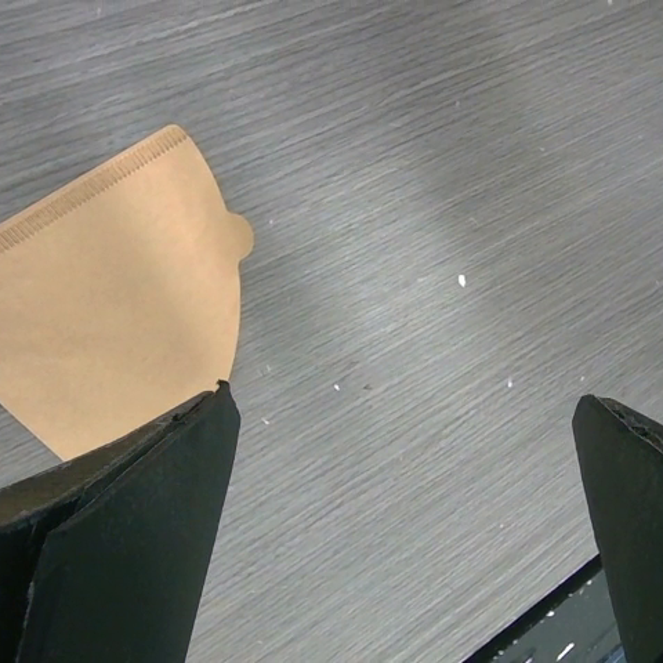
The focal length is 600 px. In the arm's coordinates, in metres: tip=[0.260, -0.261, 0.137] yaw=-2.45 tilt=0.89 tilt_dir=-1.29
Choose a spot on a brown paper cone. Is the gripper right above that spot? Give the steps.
Brown paper cone: at (78, 307)
Spot straight below the gripper: (285, 355)
Error right in the image ≈ -0.078 m
Error up in the image ≈ 0.022 m
Image right, in the arm's axes = (cos(yaw), sin(yaw)) = (cos(-2.45), sin(-2.45)) = (-0.770, -0.638)
Image up, in the arm's axes = (-sin(yaw), cos(yaw)) = (0.638, -0.770)
Move = error right × image right + error up × image up = -0.078 × (-0.770, -0.638) + 0.022 × (0.638, -0.770) = (0.074, 0.033) m
New position = tip + move = (0.260, -0.261) + (0.074, 0.033) = (0.334, -0.228) m
Distance to move = √(0.074² + 0.033²) = 0.081 m
Lined up (within 0.02 m)? 0.081 ≥ 0.02, so no
